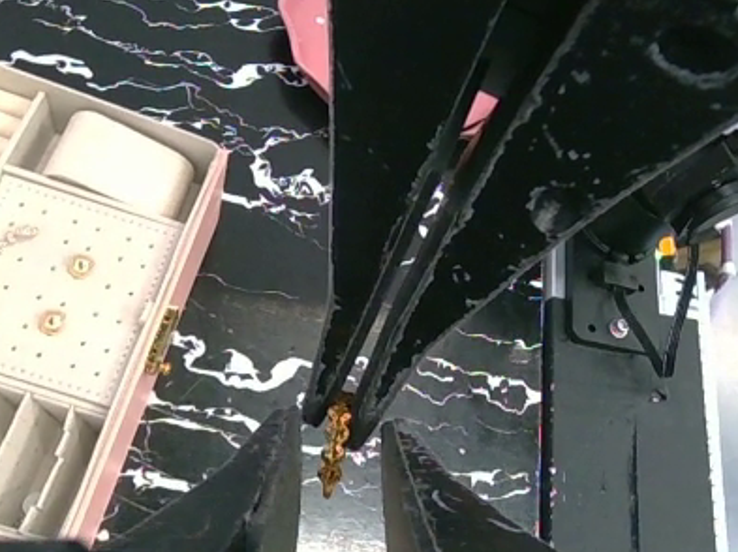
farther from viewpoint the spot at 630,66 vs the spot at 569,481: the spot at 569,481
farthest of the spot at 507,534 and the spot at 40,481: the spot at 40,481
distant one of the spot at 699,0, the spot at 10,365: the spot at 10,365
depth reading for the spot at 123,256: 0.372 m
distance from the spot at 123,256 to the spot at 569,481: 0.306 m
